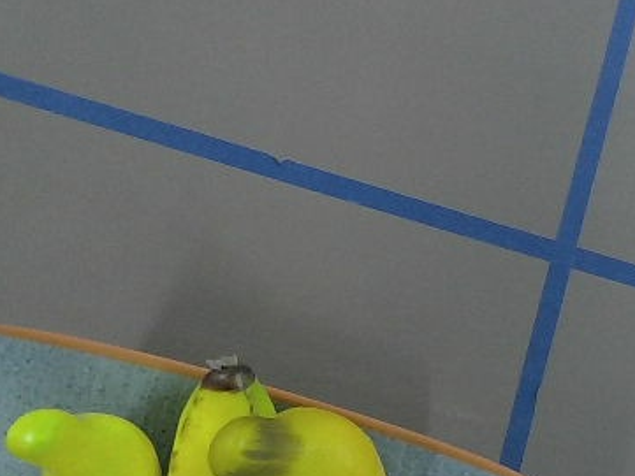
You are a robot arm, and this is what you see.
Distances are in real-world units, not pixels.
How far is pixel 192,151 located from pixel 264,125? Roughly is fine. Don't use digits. Three centimetres.
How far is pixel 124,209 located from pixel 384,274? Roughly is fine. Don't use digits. Eleven centimetres.
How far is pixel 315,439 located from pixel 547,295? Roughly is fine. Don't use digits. Sixteen centimetres.
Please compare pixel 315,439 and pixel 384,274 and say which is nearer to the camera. Pixel 315,439.
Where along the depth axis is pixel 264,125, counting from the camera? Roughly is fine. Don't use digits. Thirty-seven centimetres.
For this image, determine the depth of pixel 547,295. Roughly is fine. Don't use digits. Thirty-six centimetres.
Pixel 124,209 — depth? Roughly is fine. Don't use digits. Thirty-six centimetres.
